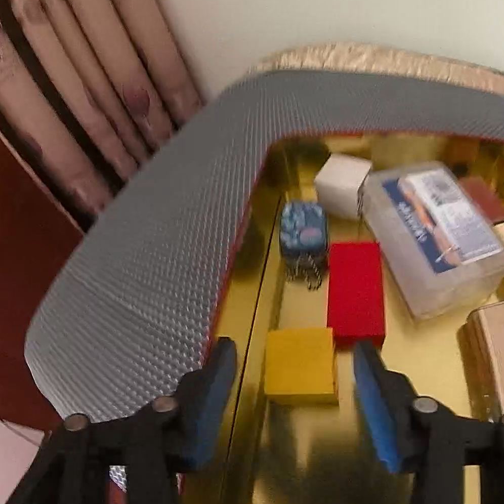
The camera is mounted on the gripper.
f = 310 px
Estimate the true distance between the yellow block @ (299, 365) and the blue patterned tin @ (302, 227). (Unit: inches) Number only.
Answer: 3.2
Estimate the true distance between the gold-lined box @ (401, 493) and the red block @ (357, 289). (Unit: inches) Number only.
Answer: 4.3
What would you say the width of the blue patterned tin @ (302, 227) is in inches? Number only.
Answer: 1.1
For the white cube @ (343, 183), is its width over 2 in? True or false?
Answer: false
Depth to the gold-lined box @ (401, 493), please. (Unit: inches) Number only.
Answer: 4.5
Determine whether the white cube @ (343, 183) or the yellow block @ (299, 365) is closer to the camera.
Answer: yellow block
